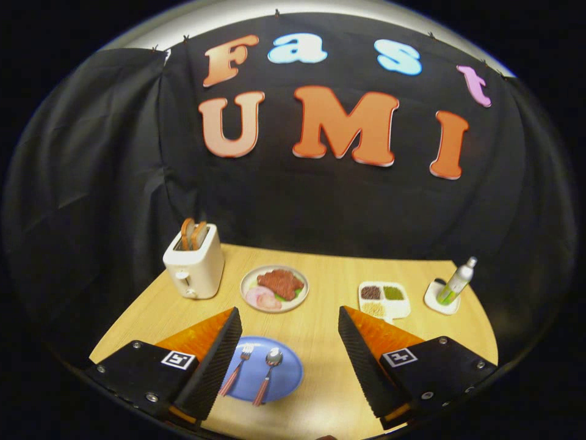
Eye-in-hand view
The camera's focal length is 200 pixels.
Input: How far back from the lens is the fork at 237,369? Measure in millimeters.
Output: around 288 mm
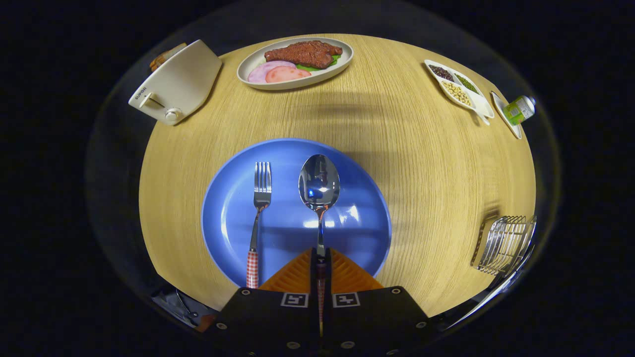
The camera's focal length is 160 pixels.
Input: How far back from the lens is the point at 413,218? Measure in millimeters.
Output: around 162 mm
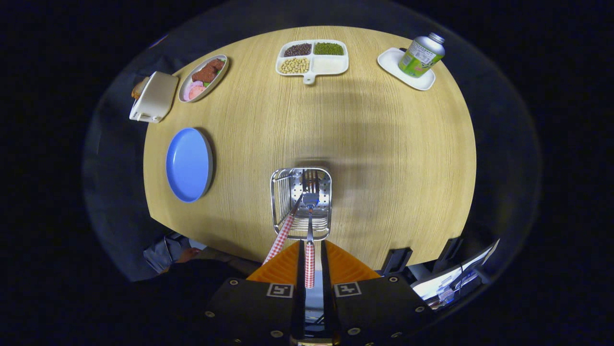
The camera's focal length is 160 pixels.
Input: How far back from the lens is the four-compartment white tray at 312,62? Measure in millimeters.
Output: around 239 mm
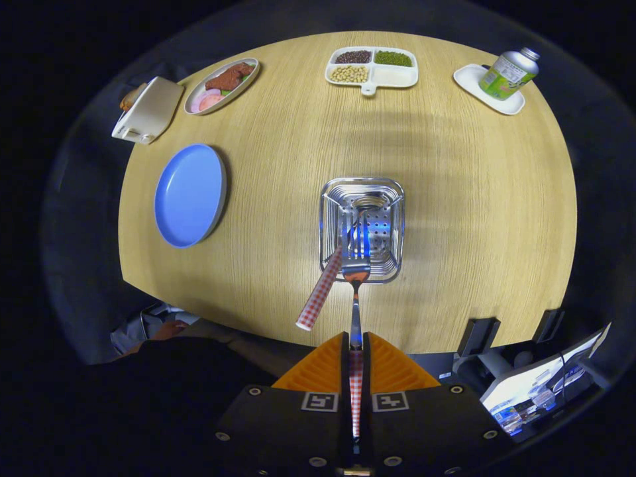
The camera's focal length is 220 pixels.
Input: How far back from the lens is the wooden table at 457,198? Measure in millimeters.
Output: around 242 mm
